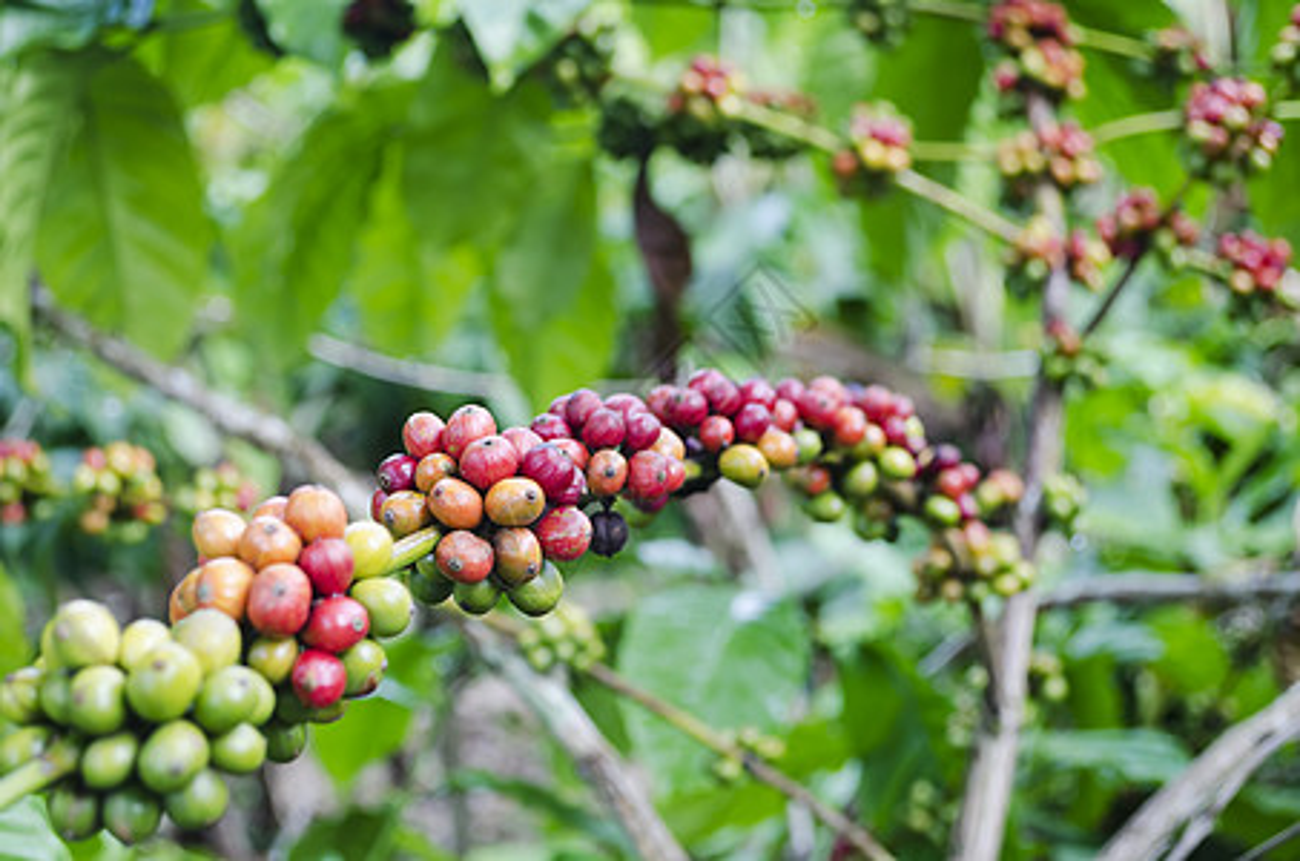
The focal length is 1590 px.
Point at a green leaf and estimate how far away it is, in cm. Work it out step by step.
Pixel: (127, 213)
Endpoints: (119, 61), (136, 342)
Size in the image = √((136 − 119)² + (342 − 61)²) = 282 px
Actual size ≈ 10.5 cm
Depth = focal length × actual size / size in the image = 1590 × 10.5 / 282 = 59.2 cm
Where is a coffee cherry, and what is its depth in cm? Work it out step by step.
Pixel: (165, 684)
Endpoints: (136, 713), (193, 655)
Size in the image = √((193 − 136)² + (713 − 655)²) = 81 px
Actual size ≈ 1.4 cm
Depth = focal length × actual size / size in the image = 1590 × 1.4 / 81 = 27.5 cm
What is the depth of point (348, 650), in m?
0.30
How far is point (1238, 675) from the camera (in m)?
0.67
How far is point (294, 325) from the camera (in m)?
0.66
